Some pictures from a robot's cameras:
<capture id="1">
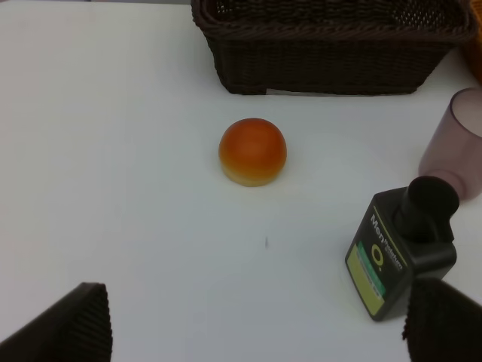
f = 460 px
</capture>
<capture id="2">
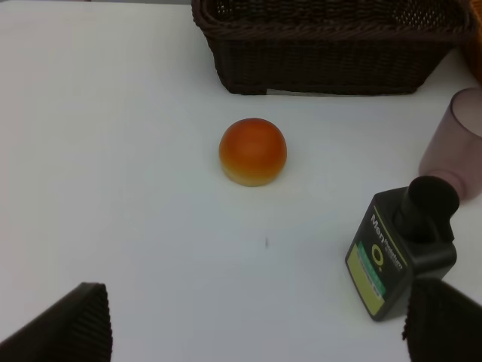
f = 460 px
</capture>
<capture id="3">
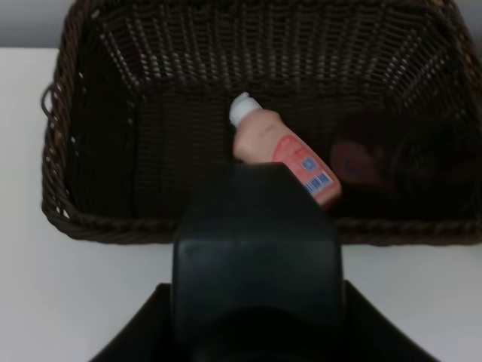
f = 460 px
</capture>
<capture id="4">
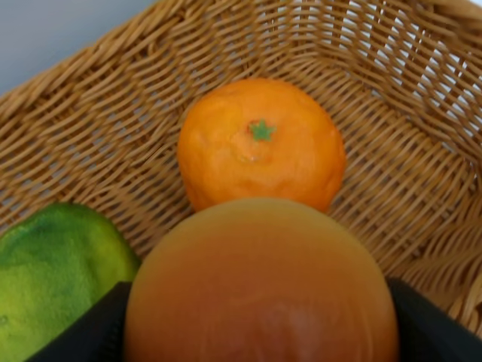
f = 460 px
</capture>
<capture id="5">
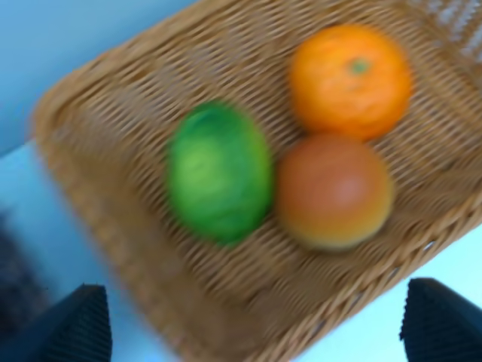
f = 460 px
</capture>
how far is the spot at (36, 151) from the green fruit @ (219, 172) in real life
10.0 cm
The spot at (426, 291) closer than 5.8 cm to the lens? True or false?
false
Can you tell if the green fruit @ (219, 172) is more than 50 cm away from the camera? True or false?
false
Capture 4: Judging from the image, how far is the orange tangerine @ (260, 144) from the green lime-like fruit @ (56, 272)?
10.1 cm
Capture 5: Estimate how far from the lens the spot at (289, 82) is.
30.5 cm
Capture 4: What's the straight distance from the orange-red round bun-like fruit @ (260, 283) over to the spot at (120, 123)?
19.5 cm
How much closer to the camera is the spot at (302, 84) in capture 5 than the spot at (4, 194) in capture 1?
14.1 cm
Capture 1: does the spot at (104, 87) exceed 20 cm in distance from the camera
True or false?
true
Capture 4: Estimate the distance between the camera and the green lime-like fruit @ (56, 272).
16.6 cm
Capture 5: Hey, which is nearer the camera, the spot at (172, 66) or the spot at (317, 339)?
the spot at (317, 339)
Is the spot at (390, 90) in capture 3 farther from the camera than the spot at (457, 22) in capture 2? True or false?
false
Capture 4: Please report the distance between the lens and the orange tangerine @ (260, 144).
21.2 cm
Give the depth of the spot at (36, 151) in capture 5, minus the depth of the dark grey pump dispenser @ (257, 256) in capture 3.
15.6 cm
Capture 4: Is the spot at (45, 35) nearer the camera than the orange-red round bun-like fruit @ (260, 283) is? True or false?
false
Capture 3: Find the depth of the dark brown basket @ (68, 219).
27.5 cm
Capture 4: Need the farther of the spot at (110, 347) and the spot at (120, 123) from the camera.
the spot at (120, 123)
